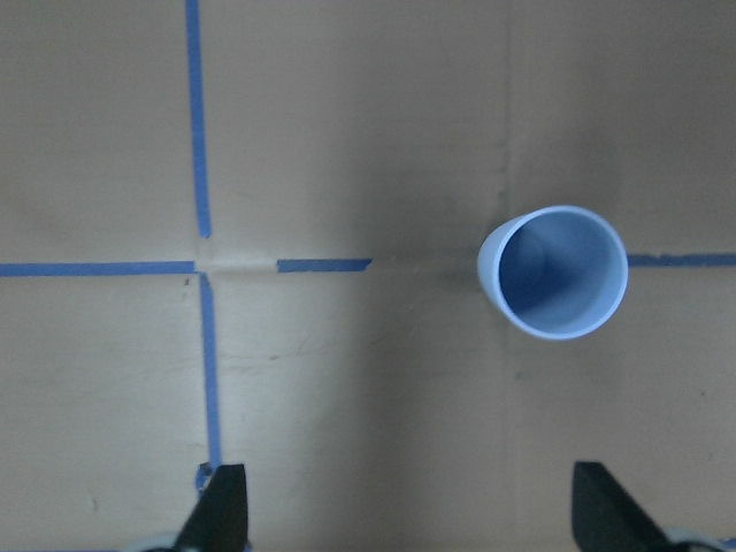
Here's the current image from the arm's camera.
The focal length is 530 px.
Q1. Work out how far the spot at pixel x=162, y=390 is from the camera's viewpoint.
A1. About 42 cm from the camera.

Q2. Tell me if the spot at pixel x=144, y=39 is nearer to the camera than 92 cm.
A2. yes

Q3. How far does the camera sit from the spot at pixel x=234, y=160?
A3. Close to 41 cm.

